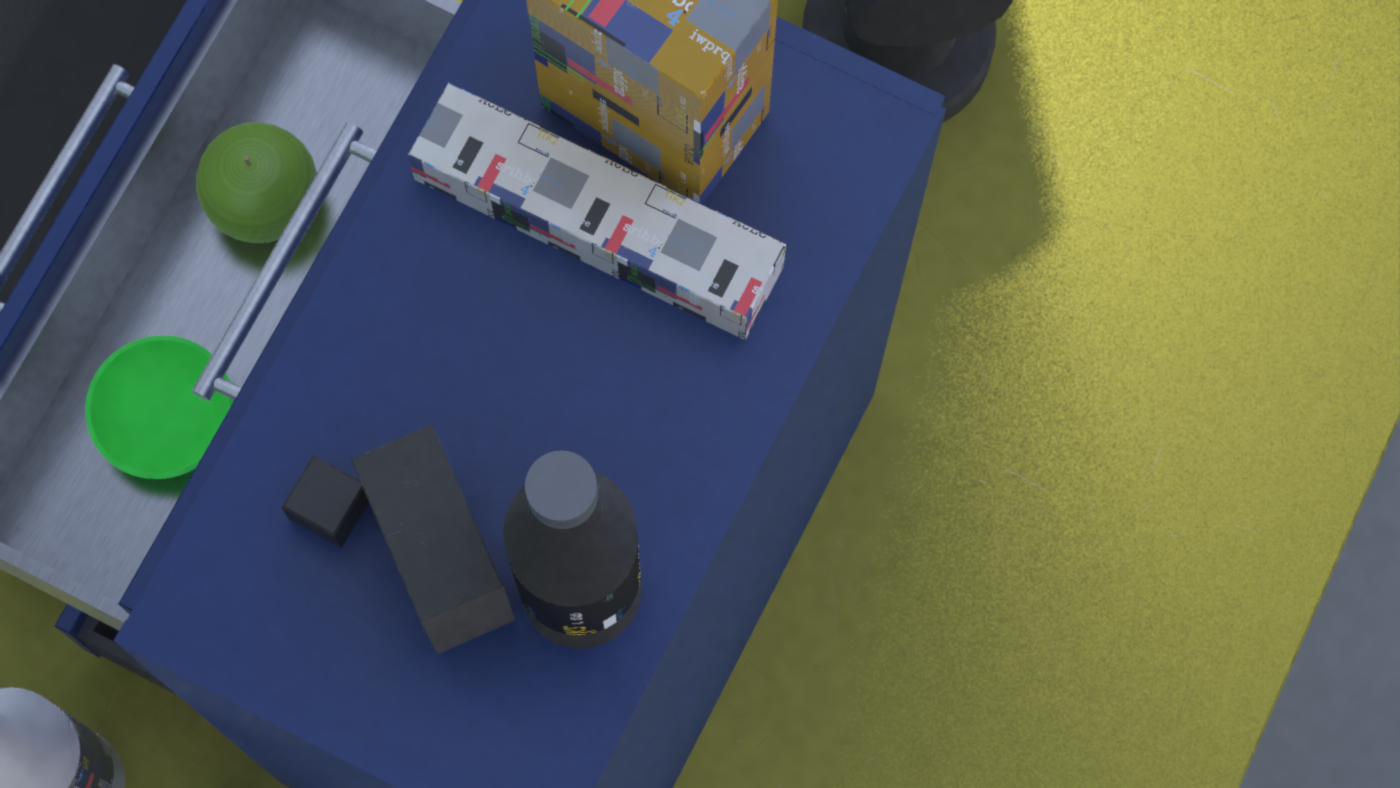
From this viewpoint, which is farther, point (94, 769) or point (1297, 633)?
point (1297, 633)

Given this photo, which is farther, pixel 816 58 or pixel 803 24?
pixel 803 24

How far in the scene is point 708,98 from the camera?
4.273ft

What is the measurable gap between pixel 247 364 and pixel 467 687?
0.355 metres

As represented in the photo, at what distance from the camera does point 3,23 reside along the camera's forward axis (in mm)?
2375

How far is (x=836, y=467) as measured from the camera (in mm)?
2005

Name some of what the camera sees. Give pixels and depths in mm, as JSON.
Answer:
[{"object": "bottle", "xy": [573, 552], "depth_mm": 1219}, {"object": "block", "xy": [326, 501], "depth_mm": 1371}]

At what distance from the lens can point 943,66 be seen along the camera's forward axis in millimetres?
2049

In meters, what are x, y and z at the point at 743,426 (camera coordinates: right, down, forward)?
(0.022, 0.016, 1.413)

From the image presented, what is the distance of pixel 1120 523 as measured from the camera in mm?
1998

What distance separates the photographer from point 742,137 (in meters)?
1.432

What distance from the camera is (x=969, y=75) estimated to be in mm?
2047

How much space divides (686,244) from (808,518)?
60.6 cm

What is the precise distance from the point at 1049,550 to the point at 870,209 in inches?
24.00

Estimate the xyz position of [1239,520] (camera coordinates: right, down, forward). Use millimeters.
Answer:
(386, 90, 1999)

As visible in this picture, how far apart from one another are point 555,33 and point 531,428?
205mm

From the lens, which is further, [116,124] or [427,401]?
[116,124]

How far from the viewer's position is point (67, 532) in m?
1.628
